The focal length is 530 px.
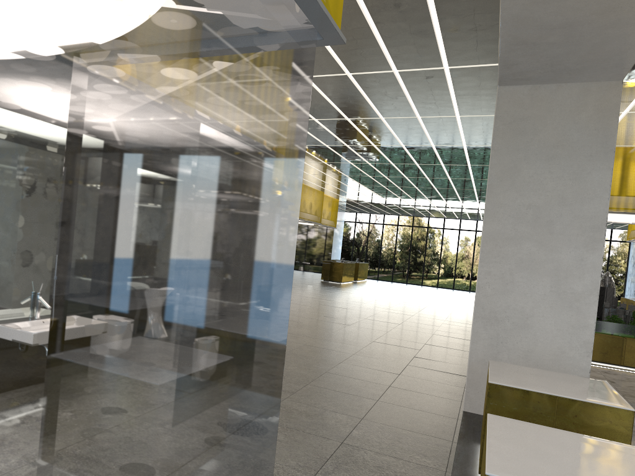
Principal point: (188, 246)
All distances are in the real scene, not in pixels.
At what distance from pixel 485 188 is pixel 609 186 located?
1830 cm

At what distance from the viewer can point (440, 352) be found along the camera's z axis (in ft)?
45.6

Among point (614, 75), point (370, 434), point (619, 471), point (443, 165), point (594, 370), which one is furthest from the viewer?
point (443, 165)

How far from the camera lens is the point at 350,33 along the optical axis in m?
8.43

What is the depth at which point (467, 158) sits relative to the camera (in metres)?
18.0

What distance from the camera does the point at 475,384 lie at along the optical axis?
342 inches

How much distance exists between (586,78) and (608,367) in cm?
1011

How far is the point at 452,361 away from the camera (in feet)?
42.3

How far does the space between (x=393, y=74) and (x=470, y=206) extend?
26.4m

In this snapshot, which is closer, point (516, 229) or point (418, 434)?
point (418, 434)

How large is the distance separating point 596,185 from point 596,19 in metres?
2.94

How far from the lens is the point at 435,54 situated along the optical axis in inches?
353

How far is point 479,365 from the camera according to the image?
8664 mm

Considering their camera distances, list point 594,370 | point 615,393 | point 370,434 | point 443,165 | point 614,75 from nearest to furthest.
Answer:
point 615,393, point 370,434, point 614,75, point 594,370, point 443,165

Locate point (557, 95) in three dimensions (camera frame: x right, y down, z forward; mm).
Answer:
(5745, -2338, 8229)

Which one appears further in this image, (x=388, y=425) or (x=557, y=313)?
(x=557, y=313)

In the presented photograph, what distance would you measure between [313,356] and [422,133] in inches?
288

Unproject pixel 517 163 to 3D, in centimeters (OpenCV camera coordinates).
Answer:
(527, -132, 847)

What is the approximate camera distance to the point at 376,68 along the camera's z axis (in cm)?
991

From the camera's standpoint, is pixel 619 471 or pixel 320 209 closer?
pixel 619 471

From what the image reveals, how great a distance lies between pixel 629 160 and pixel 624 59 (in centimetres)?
901

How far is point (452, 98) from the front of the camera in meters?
11.4

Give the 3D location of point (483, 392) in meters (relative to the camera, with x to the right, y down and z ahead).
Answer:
(4.79, 2.38, 8.62)
